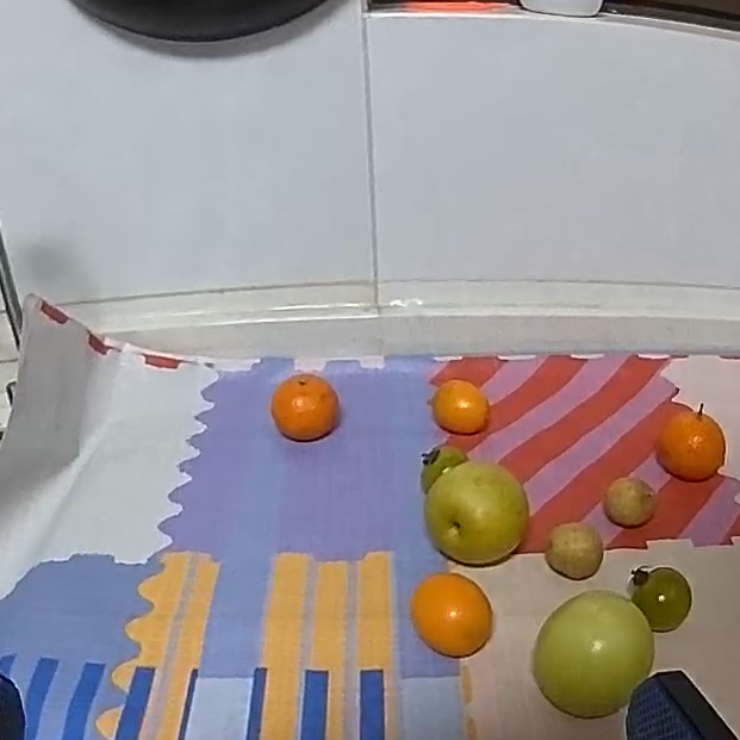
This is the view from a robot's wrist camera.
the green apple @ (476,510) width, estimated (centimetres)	4.8
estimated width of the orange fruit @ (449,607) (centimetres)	3.2
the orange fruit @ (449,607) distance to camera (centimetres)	29.4
